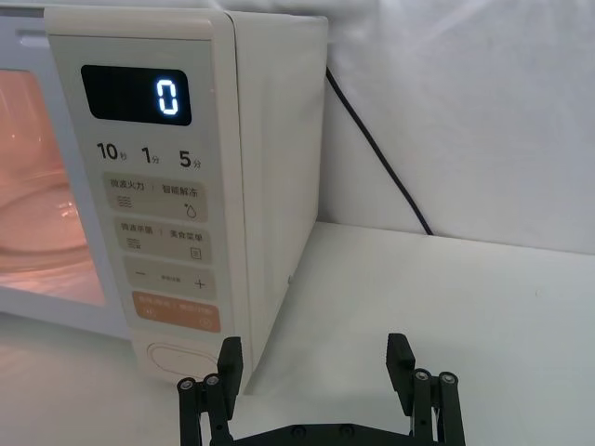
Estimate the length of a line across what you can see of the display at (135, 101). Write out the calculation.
Real size ≈ 2.4 cm
Edge pixels: (134, 121), (137, 68)
Apparent size = √((137 - 134)² + (121 - 68)²) = 53 px
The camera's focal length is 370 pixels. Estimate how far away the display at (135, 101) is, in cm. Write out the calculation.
Depth = focal length · real size / apparent size = 370 · 2.4 / 53 = 16.8 cm
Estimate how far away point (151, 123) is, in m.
0.170
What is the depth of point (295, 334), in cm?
33.8
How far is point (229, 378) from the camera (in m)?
0.153
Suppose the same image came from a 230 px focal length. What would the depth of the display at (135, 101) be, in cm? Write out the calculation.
Depth = focal length · real size / apparent size = 230 · 2.4 / 53 = 10.4 cm
